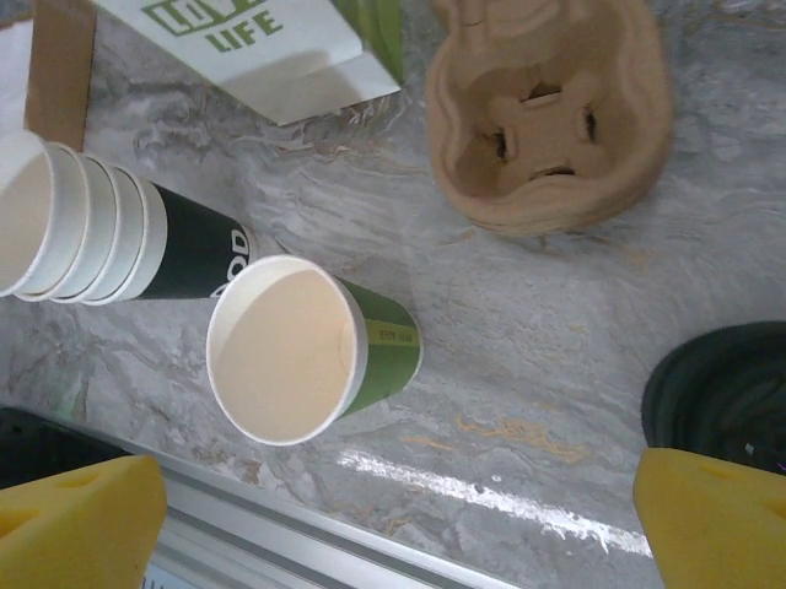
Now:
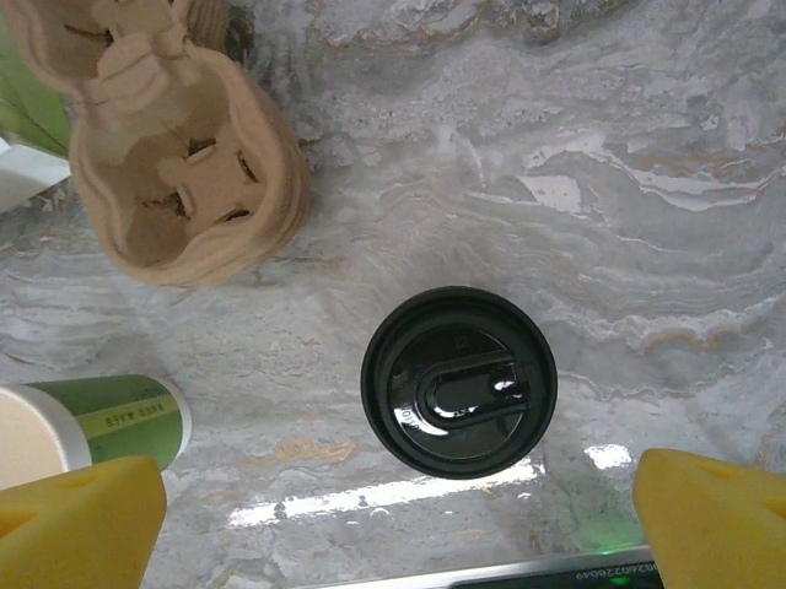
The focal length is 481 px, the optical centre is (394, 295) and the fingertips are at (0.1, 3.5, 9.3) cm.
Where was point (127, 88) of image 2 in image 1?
[514, 13]
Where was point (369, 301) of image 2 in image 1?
[664, 308]
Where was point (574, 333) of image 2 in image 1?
out of view
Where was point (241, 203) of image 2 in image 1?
[569, 161]
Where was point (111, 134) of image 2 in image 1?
[470, 57]
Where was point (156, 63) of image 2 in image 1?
out of view
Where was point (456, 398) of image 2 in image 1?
out of view
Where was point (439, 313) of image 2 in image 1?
out of view
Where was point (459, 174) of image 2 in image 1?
out of view
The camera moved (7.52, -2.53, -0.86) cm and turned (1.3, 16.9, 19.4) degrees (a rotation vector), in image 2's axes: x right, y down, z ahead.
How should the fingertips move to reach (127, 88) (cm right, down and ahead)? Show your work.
Match in image 1: (514, 13)
Lens distortion: small
Corrected for the turn = (514, 13) rotated by (-1.3, -16.9, -19.4) degrees = (275, 28)
Parallax in x = 275 − 127 = 148 px
Pixels from centre = 275 − 394 = -119 px
Depth = (focal length × move right − pixels from centre × move ahead) ÷ parallax = (481 × 7.52 − (-119) × (-0.86)) ÷ 148 = (3617.12 − 102.34) ÷ 148 = 3514.78 ÷ 148 = 23.7 cm
Right of the camera ≈ -13.3 cm
Down from the camera ≈ -10.3 cm
From the fingertips = (right, down, depth) − fingertips = (-13.3, -10.3, 23.7) − (0.1, 3.5, 9.3) = (-13.4, -13.8, 14.4) cm
If I closed now, would that point be between the fingertips? no
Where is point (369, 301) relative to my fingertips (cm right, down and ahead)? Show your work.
Match in image 1: (664, 308)
Lens distortion: small
Corrected for the turn = (664, 308) rotated by (-1.3, -16.9, -19.4) degrees = (494, 258)
Parallax in x = 494 − 369 = 125 px
Pixels from centre = 494 − 394 = 100 px
Depth = (focal length × move right − pixels from centre × move ahead) ÷ parallax = (481 × 7.52 − 100 × (-0.86)) ÷ 125 = (3617.12 − (-86)) ÷ 125 = 3703.12 ÷ 125 = 29.6 cm
Right of the camera = (x − centre x) × depth ÷ focal length = (369 − 394) × 29.6 ÷ 481 = -1.5 cm
Down from the camera = (y − centre y) × depth ÷ focal length = (301 − 295) × 29.6 ÷ 481 = 0.4 cm
From the fingertips = (right, down, depth) − fingertips = (-1.5, 0.4, 29.6) − (0.1, 3.5, 9.3) = (-1.6, -3.1, 20.3) cm
If I closed now, would that point be between the fingertips? no
